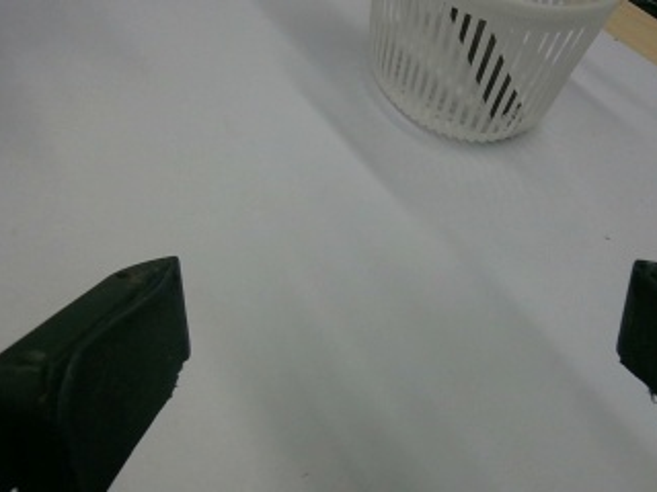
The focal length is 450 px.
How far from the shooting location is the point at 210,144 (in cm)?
26.7

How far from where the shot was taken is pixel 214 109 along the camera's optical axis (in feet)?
0.93

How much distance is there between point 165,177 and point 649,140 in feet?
0.99

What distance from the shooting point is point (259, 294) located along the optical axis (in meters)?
0.22

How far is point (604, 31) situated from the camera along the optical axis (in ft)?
1.21

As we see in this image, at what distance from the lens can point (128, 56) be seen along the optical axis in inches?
12.10

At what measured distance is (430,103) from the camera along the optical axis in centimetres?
25.6

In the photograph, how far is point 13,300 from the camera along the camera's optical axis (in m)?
0.22

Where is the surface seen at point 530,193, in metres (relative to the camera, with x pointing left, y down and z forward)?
(-0.118, -0.031, 0.251)

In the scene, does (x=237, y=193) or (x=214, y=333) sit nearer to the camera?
(x=214, y=333)

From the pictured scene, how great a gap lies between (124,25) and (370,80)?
17.9 centimetres

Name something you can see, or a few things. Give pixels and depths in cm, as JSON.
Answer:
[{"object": "basket", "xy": [423, 70], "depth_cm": 24.2}]

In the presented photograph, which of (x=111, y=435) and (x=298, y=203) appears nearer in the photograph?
(x=111, y=435)

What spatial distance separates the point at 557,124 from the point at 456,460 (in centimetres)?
22.0

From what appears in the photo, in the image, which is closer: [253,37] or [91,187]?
[91,187]

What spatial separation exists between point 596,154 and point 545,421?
17.3cm

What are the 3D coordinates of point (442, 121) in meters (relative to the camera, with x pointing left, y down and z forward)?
(-0.068, -0.074, 0.259)

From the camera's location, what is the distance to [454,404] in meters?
0.19
